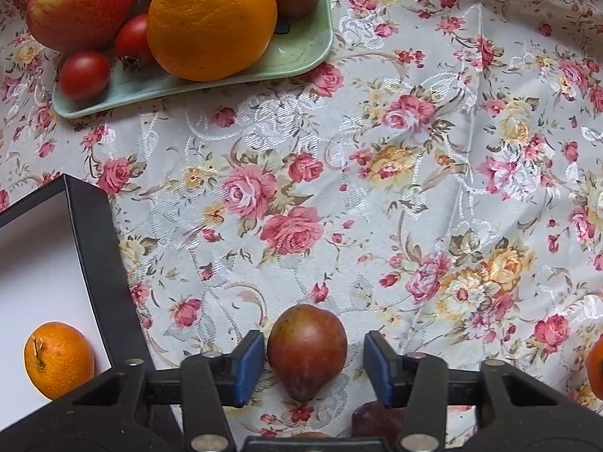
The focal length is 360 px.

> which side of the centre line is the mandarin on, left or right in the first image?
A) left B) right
A
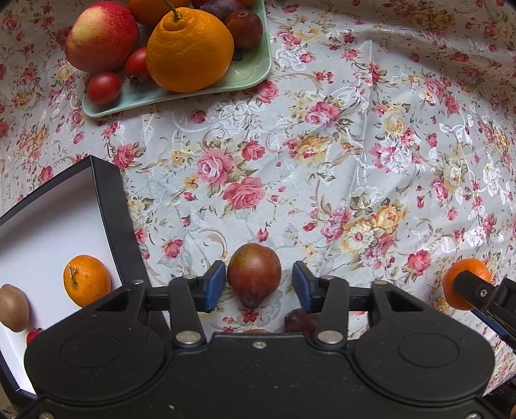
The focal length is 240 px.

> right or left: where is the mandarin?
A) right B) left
B
